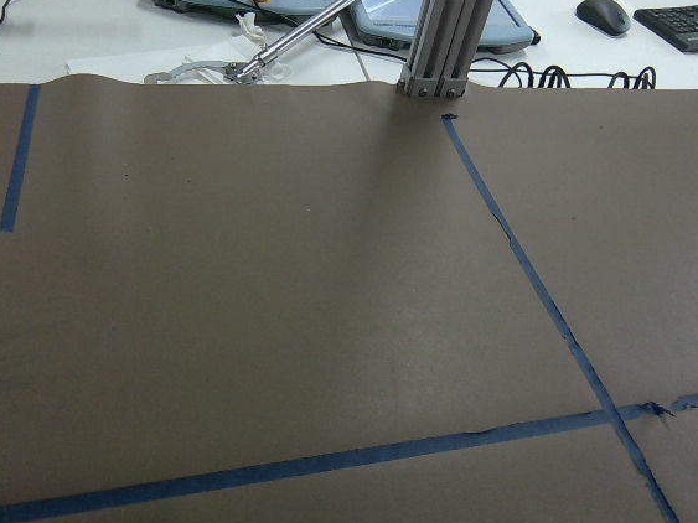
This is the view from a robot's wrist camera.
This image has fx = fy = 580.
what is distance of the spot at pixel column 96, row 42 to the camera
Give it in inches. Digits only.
30.5

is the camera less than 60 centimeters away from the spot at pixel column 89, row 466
yes

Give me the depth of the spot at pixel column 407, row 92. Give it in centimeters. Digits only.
60.8

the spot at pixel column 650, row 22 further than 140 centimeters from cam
no

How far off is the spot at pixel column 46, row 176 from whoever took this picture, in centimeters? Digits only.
45.7

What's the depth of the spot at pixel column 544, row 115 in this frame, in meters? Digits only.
0.637

